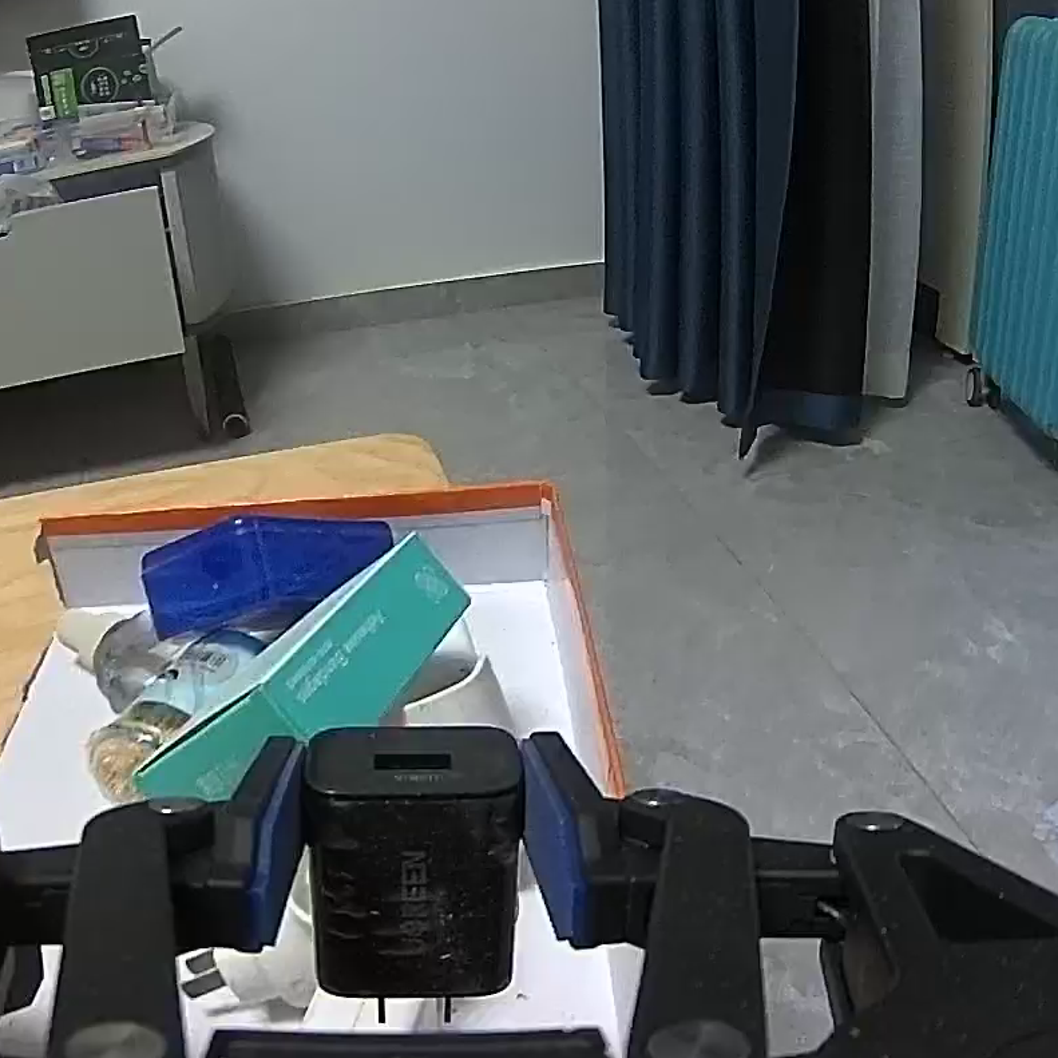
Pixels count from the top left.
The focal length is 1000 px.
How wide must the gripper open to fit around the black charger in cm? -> 2.6 centimeters
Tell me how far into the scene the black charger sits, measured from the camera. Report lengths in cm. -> 11.9 centimeters
